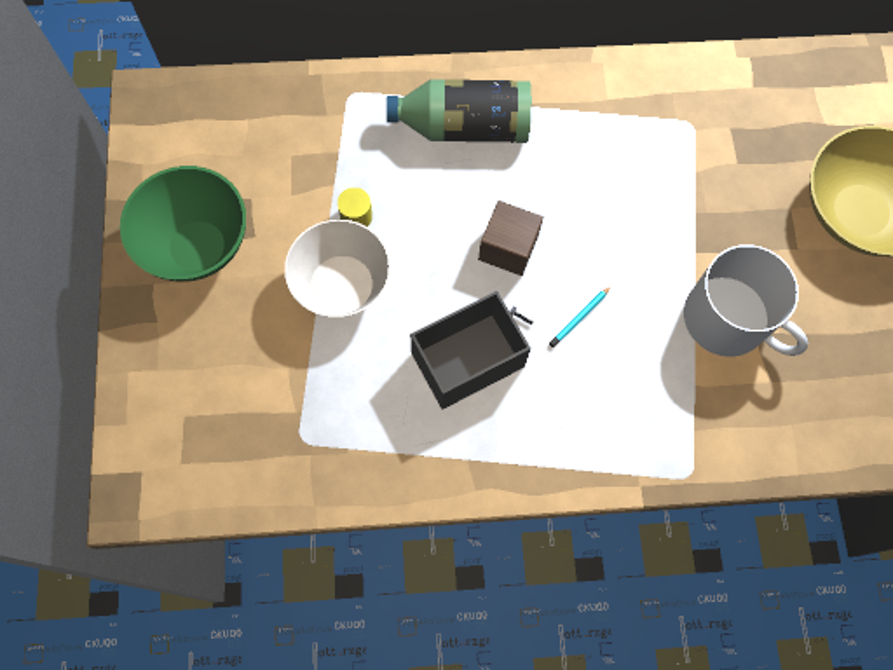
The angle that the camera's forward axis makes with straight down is 19°.
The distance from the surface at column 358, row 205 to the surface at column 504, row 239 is 16 cm.
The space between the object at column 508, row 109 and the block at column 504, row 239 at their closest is 9 cm.
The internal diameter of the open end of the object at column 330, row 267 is 11 cm.
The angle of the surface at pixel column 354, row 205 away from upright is 89°.
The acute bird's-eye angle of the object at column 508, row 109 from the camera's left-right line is 1°.
